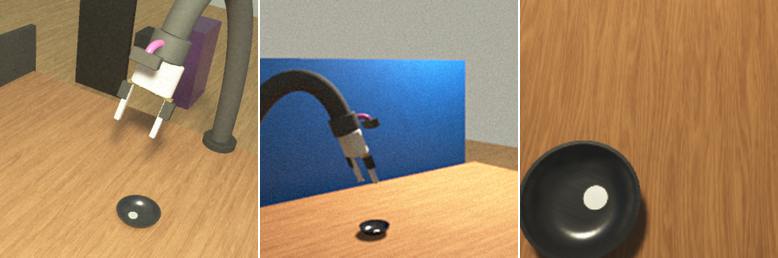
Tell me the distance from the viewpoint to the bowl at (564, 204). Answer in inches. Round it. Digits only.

12

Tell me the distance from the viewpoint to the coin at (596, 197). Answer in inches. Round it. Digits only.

12

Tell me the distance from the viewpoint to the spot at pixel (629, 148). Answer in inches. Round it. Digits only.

13

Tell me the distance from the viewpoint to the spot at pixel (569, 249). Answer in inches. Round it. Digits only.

11

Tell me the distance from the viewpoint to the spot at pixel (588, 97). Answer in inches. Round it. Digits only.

13

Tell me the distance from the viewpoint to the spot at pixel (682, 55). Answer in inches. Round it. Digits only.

14

